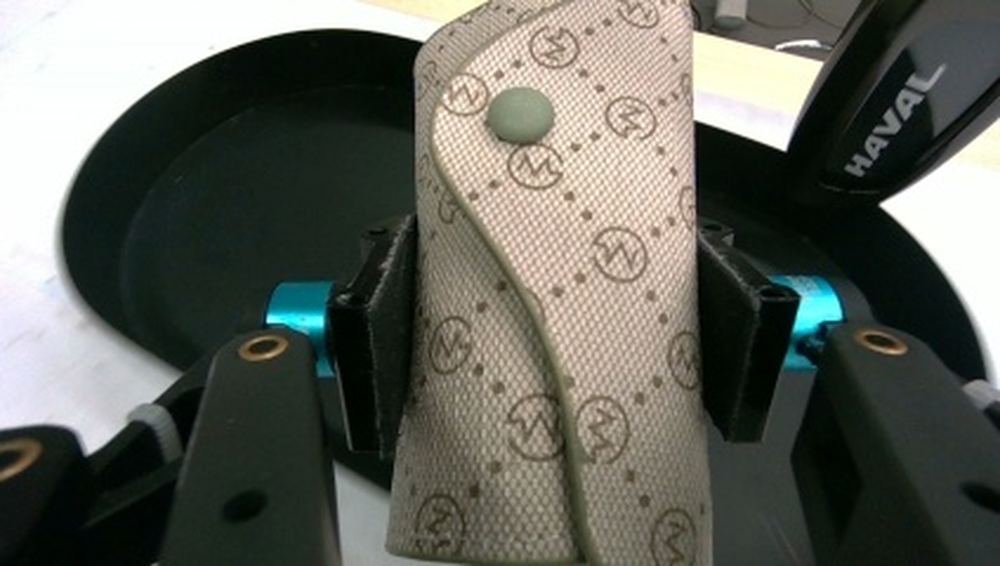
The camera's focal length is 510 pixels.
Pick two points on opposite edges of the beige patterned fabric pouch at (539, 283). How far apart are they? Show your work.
Actual size ≈ 4.8 cm
Edges: (420, 283), (694, 283)
Apparent size = 694 - 420 = 274 px
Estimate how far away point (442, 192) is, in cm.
9.0
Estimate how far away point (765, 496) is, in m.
0.142
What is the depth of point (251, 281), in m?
0.187
